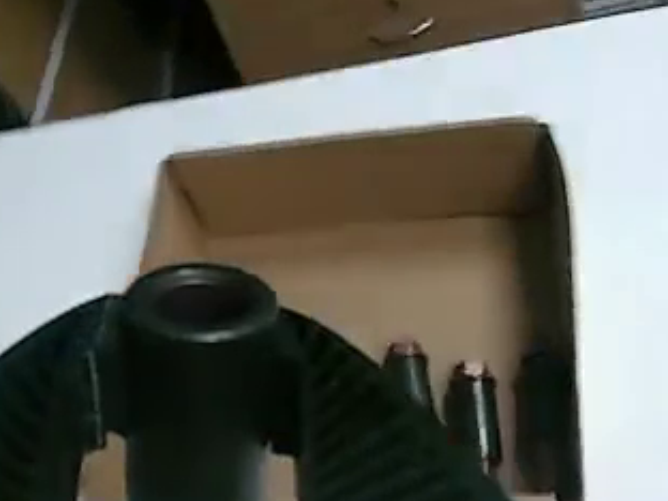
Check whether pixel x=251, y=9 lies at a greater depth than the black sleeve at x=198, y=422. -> yep
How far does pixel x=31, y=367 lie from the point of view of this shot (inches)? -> 4.7
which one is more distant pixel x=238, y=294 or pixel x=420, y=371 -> pixel x=420, y=371
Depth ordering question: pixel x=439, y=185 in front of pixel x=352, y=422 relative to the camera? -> nope
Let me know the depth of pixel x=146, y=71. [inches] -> 66.6
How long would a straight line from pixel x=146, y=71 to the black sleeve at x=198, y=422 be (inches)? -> 64.2
